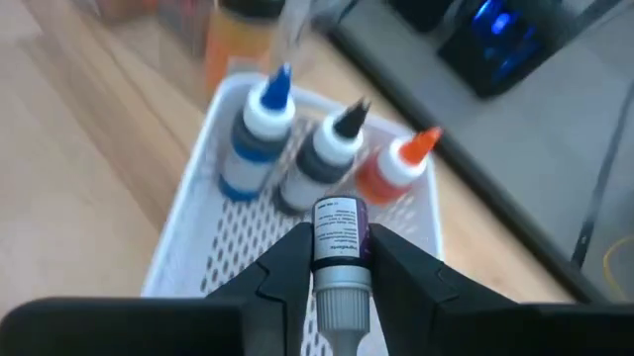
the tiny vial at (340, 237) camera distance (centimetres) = 9.5
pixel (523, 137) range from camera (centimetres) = 208.8
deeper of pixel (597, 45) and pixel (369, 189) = pixel (597, 45)
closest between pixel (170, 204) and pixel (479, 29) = pixel (170, 204)
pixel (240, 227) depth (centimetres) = 24.0
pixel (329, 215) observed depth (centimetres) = 10.0
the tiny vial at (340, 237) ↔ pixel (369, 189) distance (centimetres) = 12.6
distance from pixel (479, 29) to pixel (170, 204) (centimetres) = 225.8
